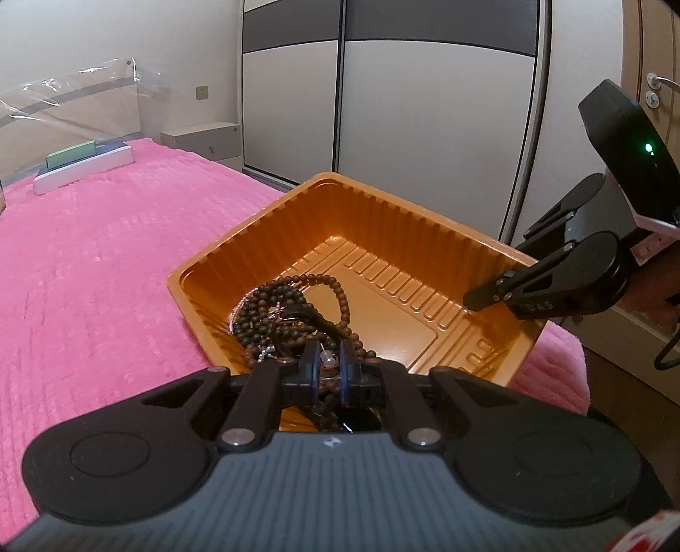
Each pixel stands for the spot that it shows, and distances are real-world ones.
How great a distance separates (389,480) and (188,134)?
1724mm

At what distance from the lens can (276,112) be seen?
1.60 meters

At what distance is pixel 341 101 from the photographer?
129.7 cm

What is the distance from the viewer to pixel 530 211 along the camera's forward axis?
0.93 meters

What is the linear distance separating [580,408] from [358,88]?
4.422ft

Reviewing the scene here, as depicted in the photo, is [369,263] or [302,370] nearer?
[302,370]

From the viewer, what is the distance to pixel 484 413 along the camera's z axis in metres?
0.06

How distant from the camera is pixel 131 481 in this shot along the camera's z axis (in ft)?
0.12

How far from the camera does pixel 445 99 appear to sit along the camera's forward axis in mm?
975

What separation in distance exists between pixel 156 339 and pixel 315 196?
21.1 cm

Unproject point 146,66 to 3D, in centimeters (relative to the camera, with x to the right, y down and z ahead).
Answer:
(-101.7, -110.4, 125.7)

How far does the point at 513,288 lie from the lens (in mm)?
185

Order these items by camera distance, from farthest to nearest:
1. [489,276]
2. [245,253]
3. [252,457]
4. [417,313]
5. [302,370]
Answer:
[245,253]
[417,313]
[489,276]
[302,370]
[252,457]

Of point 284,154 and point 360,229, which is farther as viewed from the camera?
point 284,154

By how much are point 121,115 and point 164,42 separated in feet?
1.62

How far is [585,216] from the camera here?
0.15 m

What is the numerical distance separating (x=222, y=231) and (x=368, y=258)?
230 mm

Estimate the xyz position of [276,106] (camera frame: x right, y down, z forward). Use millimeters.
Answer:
(-309, -893, 1580)

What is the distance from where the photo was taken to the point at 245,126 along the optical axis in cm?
184.0

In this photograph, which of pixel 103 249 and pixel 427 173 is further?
pixel 427 173

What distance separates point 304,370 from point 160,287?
0.939 feet

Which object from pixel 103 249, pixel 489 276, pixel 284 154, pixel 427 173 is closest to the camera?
pixel 489 276

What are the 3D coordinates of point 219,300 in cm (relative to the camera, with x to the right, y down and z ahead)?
(-10.7, 3.1, 28.7)
